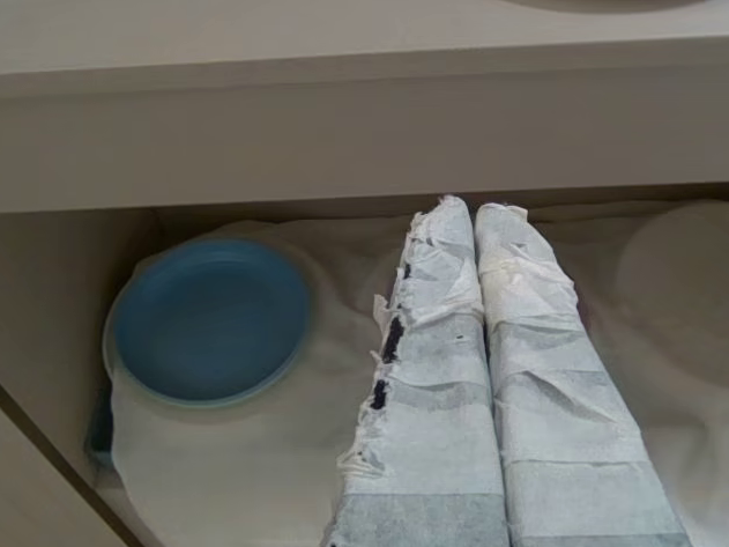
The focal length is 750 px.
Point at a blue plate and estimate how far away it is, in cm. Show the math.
Location: (216, 304)
Opposite edges: (113, 323), (307, 323)
Size in pixels = 307 - 113 = 194 px
Real size ≈ 19.6 cm
Distance = focal length × real size / size in pixels = 750 × 19.6 / 194 = 75.8 cm
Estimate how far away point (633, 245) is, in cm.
82.6
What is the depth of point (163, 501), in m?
0.712
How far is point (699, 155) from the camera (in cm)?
41.0
